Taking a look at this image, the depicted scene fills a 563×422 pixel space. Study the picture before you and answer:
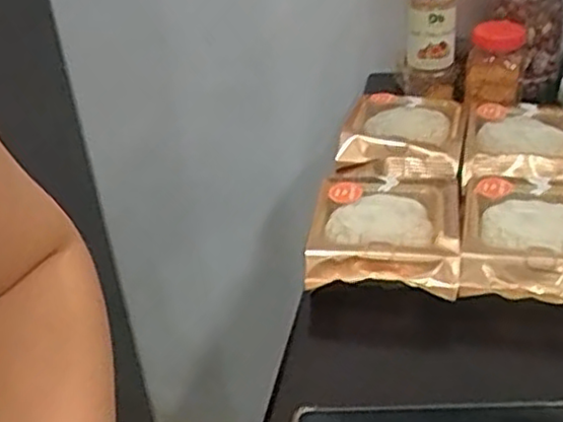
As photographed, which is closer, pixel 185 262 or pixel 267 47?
pixel 267 47

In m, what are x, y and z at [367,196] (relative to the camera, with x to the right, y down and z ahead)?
(0.063, -0.011, 0.525)

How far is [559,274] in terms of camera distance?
43.3cm

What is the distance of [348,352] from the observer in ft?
1.55

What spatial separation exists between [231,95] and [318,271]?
22.83 inches

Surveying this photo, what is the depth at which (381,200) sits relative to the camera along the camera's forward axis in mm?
517

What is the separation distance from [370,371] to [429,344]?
0.142 ft

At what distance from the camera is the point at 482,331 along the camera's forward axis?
1.476 ft

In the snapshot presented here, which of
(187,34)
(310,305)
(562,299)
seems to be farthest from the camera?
(187,34)

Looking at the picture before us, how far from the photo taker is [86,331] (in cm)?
34.0

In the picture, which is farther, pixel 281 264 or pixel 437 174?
pixel 281 264

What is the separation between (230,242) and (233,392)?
0.813 feet

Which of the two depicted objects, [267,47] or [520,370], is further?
[267,47]

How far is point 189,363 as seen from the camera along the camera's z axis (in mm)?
1128

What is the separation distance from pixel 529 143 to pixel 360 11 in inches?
11.36

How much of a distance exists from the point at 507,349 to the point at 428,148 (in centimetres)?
17.8

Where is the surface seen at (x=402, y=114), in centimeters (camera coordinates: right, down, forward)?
(10.7, -8.6, 63.5)

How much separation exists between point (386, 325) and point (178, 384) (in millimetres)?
769

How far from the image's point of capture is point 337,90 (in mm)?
854

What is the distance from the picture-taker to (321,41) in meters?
0.86

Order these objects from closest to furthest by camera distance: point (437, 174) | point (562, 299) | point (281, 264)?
point (562, 299) < point (437, 174) < point (281, 264)

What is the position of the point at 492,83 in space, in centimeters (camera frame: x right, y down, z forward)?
(19.9, -12.0, 67.4)

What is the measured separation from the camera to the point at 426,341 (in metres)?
0.46
